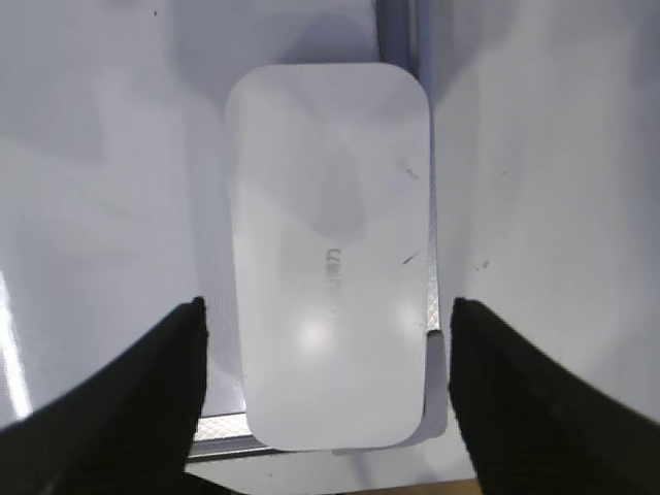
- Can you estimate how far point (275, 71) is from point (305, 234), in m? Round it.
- Around 0.05 m
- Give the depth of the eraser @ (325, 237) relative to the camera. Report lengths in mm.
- Around 153 mm
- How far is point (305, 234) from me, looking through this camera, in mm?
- Around 153 mm
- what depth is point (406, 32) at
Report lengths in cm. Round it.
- Around 17 cm
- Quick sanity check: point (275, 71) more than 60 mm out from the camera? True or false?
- True
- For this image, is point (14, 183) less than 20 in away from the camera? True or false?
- True
